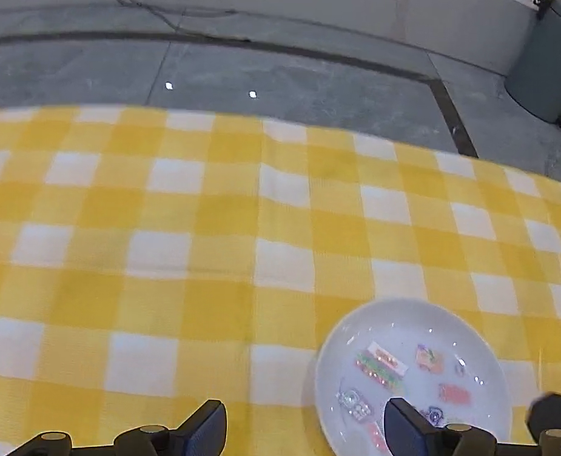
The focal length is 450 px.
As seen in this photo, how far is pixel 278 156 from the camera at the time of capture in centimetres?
28.1

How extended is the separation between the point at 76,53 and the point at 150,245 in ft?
3.438

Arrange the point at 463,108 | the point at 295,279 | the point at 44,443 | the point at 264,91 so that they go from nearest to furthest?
1. the point at 44,443
2. the point at 295,279
3. the point at 264,91
4. the point at 463,108

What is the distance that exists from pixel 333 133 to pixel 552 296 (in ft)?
0.601

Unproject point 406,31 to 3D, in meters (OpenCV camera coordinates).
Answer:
(0.394, -0.651, 1.341)

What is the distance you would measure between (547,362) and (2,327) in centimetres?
29.0

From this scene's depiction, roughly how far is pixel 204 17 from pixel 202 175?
117.2 cm

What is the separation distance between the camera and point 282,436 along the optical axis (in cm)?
17.4

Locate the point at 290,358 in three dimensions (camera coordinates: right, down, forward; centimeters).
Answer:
(0.4, 5.8, 19.7)

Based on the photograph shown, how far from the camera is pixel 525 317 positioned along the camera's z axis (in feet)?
0.784

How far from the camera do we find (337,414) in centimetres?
17.6

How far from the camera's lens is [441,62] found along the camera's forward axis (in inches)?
53.36

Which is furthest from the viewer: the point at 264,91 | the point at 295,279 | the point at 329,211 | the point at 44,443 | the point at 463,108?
the point at 463,108

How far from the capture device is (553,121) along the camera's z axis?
1312 millimetres

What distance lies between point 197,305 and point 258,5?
4.230 ft

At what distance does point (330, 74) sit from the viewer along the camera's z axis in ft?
3.729

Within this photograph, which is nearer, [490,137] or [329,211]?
[329,211]

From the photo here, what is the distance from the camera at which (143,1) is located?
48.23 inches

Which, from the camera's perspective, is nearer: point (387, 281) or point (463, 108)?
point (387, 281)

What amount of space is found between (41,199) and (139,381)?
12.1 cm

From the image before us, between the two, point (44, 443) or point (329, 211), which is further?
point (329, 211)

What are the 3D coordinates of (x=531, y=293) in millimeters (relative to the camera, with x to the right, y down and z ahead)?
(158, 37, 252)

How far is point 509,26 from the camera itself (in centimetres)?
128.2
